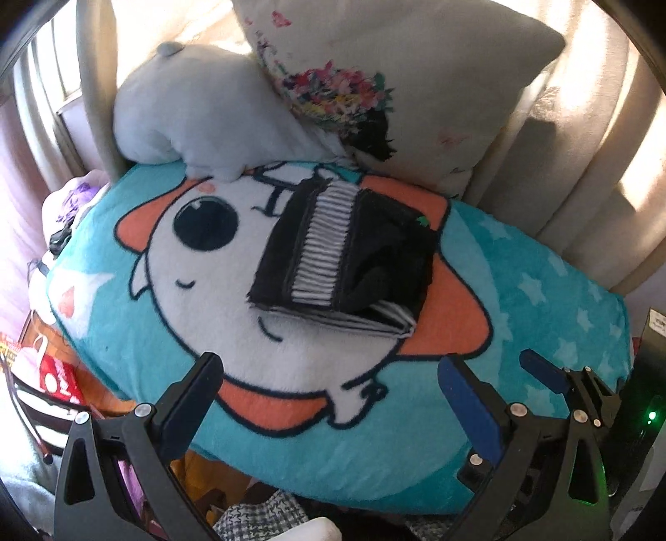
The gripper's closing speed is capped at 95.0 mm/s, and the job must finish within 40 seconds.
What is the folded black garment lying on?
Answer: A teal cartoon-print fabric
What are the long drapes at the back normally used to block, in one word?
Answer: Light
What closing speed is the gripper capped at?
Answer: The gripper's closing speed is capped at 95.0 mm/s.
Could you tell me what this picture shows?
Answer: A folded dark garment with striped parts lies on a teal cover printed with a cartoon face, with a grey plush and a floral pillow behind it and two gripper arms in front.
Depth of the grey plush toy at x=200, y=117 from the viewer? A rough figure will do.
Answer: Roughly 264 millimetres.
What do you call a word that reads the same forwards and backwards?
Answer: A word that reads the same in both directions is called a palindrome.
